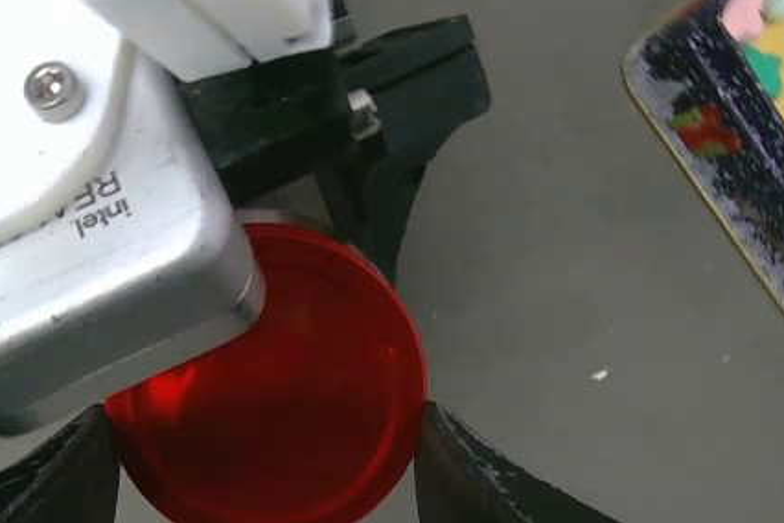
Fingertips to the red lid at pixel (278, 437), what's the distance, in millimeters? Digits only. 9
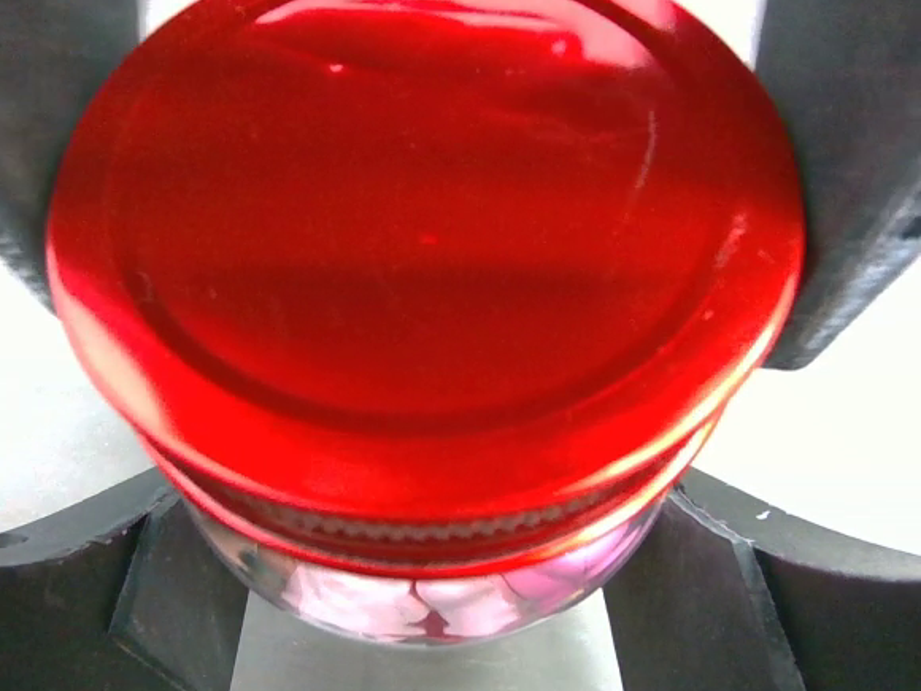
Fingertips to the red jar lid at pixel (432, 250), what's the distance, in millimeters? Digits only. 101
